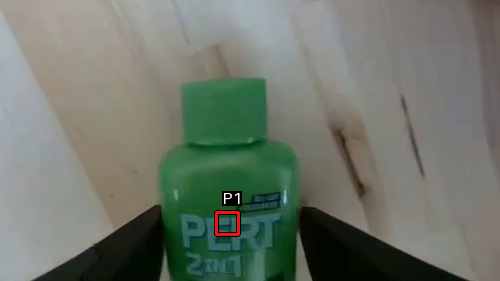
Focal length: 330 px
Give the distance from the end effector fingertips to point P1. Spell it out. Three centimetres
